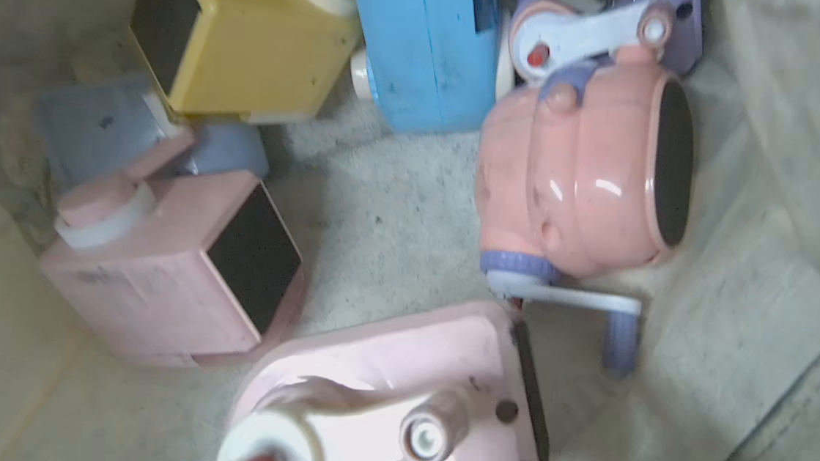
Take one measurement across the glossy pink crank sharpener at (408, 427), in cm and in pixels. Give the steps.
Actual size ≈ 7.6 cm
Edges: (218, 453), (539, 410)
Size in the image = √((539 − 218)² + (453 − 410)²) = 324 px
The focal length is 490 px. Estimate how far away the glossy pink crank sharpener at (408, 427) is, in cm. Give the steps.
Depth = focal length × actual size / size in the image = 490 × 7.6 / 324 = 11.5 cm
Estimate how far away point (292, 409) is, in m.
0.114
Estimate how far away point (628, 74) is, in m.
0.159
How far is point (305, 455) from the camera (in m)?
0.111
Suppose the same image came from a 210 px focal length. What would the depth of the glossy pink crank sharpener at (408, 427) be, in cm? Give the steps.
Depth = focal length × actual size / size in the image = 210 × 7.6 / 324 = 4.9 cm
